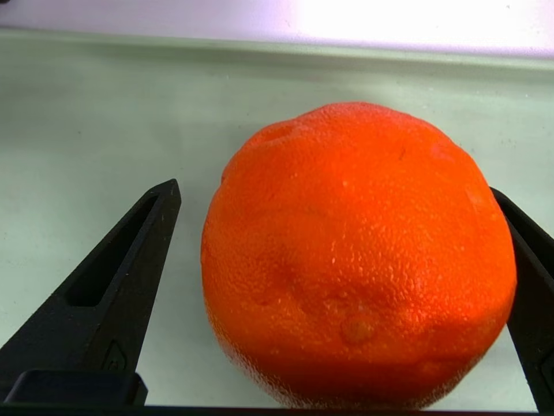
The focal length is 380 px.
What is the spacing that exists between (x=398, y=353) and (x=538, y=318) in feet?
0.146

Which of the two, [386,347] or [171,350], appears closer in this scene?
[386,347]

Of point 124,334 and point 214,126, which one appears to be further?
point 214,126

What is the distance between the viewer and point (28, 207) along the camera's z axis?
0.506 feet

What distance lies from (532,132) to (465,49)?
41 mm

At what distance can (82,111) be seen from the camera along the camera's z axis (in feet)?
0.485

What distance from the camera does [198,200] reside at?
149 millimetres

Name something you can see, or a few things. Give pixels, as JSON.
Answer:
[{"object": "orange", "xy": [358, 254]}]

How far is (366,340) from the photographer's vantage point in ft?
0.215

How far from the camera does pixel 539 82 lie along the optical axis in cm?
13.7

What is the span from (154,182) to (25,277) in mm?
68

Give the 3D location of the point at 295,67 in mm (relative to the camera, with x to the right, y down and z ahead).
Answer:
(7, -52, 140)

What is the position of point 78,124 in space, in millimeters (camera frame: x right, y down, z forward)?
(-77, -33, 149)

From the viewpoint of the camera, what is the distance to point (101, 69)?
0.478 ft

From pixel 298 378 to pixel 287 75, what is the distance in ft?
0.355

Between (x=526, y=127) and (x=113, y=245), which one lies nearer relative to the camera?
(x=113, y=245)

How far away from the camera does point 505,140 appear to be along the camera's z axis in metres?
0.141

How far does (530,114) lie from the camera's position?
0.139 metres
